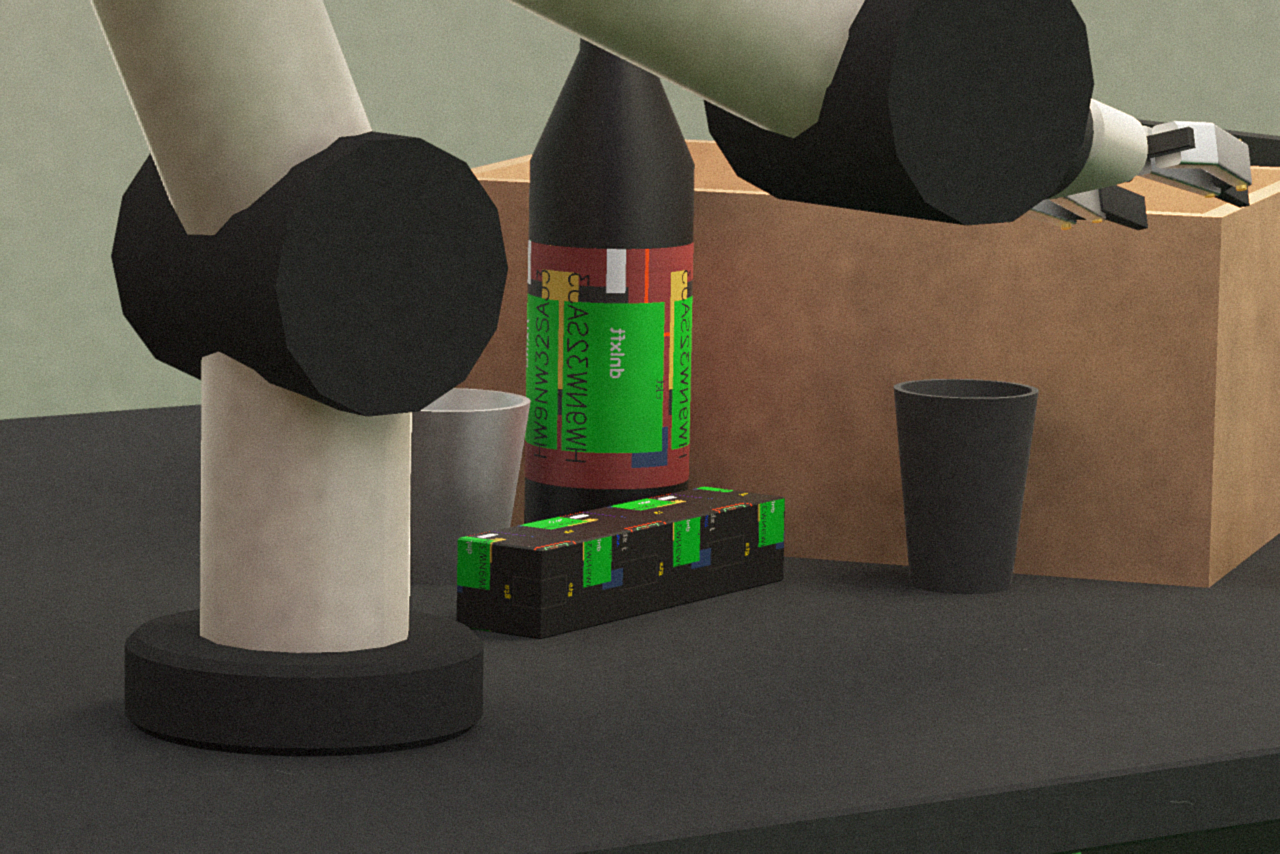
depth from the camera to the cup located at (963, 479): Approximately 2.25 meters.
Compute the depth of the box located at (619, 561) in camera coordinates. Approximately 2.18 meters.
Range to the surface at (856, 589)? Approximately 2.27 meters.
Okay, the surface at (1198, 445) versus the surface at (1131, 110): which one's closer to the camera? The surface at (1198, 445).
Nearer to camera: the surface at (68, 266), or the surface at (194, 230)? The surface at (194, 230).
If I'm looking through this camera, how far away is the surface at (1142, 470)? Approximately 2.29 meters.
